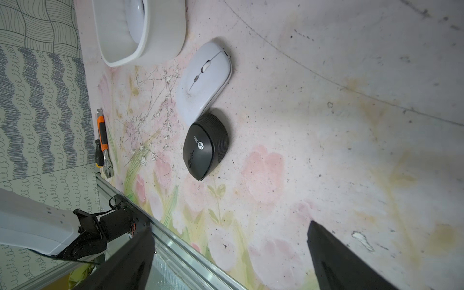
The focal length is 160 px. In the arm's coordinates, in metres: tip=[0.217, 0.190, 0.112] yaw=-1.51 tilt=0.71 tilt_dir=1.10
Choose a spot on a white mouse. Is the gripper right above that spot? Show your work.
White mouse: pixel (208, 70)
Going straight down, the gripper lands at: (286, 182)
Error right in the picture: about -0.086 m
Error up in the picture: about 0.115 m
Picture right, in the arm's axes = (cos(yaw), sin(yaw)) = (cos(-1.51), sin(-1.51)) = (0.061, -0.998)
Picture up, in the arm's axes = (-sin(yaw), cos(yaw)) = (0.998, 0.061)
Move = error right * picture right + error up * picture up = -0.086 * (0.061, -0.998) + 0.115 * (0.998, 0.061) = (0.110, 0.093) m
Goal = tip + move = (0.217, 0.190) + (0.110, 0.093) = (0.327, 0.283) m
Length of the move = sqrt(0.110^2 + 0.093^2) = 0.144 m
Lined up (within 0.02 m)? 0.144 >= 0.02, so no
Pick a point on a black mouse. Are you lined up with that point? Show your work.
Black mouse: pixel (206, 139)
Going straight down, the gripper lands at: (286, 182)
Error right in the picture: about -0.088 m
Error up in the picture: about 0.040 m
Picture right, in the arm's axes = (cos(yaw), sin(yaw)) = (cos(-1.51), sin(-1.51)) = (0.061, -0.998)
Picture up, in the arm's axes = (-sin(yaw), cos(yaw)) = (0.998, 0.061)
Move = error right * picture right + error up * picture up = -0.088 * (0.061, -0.998) + 0.040 * (0.998, 0.061) = (0.035, 0.090) m
Goal = tip + move = (0.217, 0.190) + (0.035, 0.090) = (0.252, 0.280) m
Length of the move = sqrt(0.035^2 + 0.090^2) = 0.097 m
Lined up (within 0.02 m)? 0.097 >= 0.02, so no
